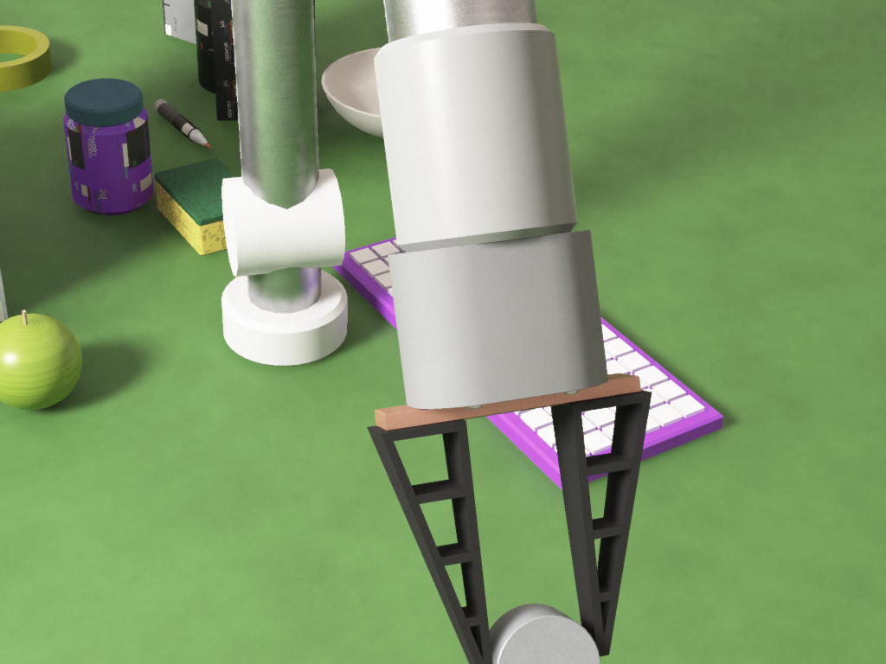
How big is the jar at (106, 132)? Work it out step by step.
Physical size ~ 10.7 cm
Opposite edges: (102, 79), (113, 214)
Apparent size = sqrt((113 - 102)**2 + (214 - 79)**2) = 135 px
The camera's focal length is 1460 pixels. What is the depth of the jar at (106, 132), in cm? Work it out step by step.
Distance = focal length * physical size / apparent size = 1460 * 10.7 / 135 = 115.7 cm
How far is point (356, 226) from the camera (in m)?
1.177
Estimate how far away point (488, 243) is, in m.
0.481
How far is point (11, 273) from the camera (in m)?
1.101
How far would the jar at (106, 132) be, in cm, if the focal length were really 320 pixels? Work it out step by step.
Distance = focal length * physical size / apparent size = 320 * 10.7 / 135 = 25.4 cm
